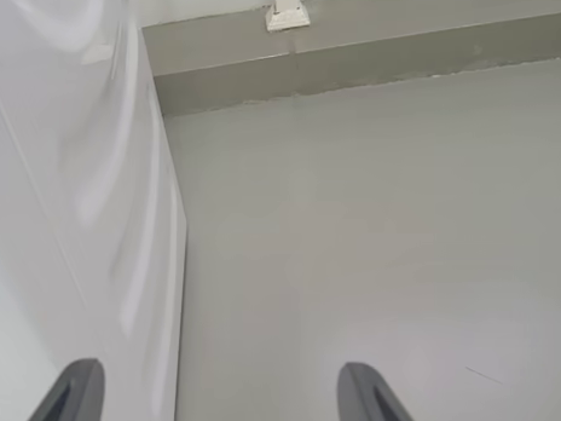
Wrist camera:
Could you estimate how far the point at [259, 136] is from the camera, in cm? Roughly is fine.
about 93 cm
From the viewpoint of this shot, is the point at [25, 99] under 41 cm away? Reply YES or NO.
YES
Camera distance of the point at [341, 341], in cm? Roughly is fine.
about 57 cm
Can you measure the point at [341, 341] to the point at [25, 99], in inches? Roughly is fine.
about 15 in
